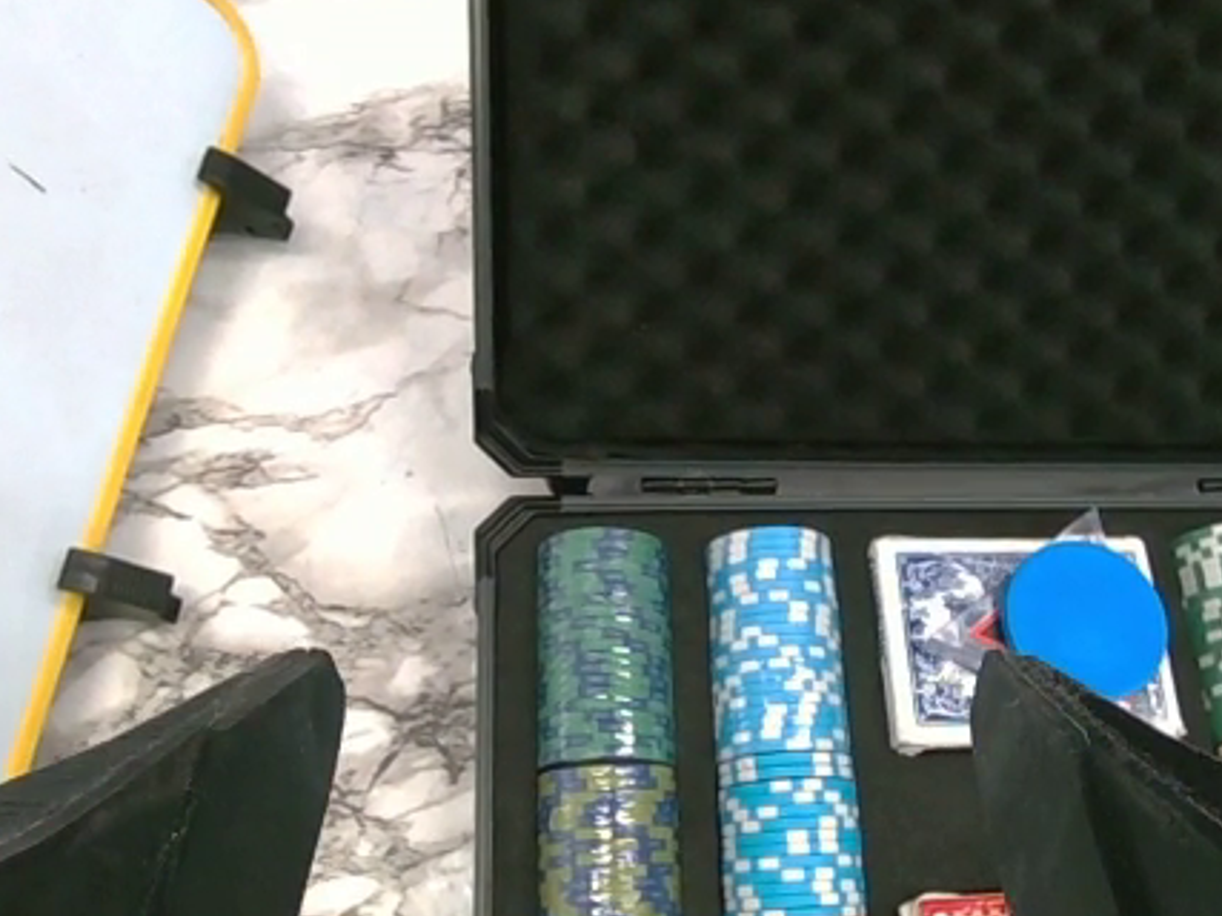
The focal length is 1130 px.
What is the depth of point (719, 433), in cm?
36.8
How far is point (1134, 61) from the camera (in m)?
0.356
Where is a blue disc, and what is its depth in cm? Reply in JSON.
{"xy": [1080, 608], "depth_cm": 33.1}
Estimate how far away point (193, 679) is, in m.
0.366
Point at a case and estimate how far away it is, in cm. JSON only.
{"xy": [991, 187], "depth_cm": 36.2}
